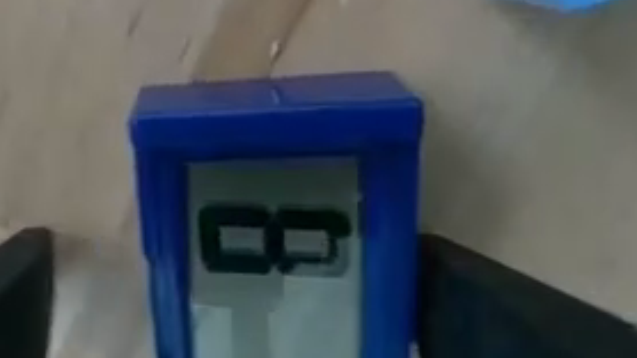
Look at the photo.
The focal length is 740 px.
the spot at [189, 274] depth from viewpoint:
94 mm.
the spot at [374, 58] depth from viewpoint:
99 mm.
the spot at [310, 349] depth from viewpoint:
100 mm.
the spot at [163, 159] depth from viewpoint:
87 mm.
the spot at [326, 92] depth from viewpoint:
90 mm.
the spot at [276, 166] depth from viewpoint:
91 mm.
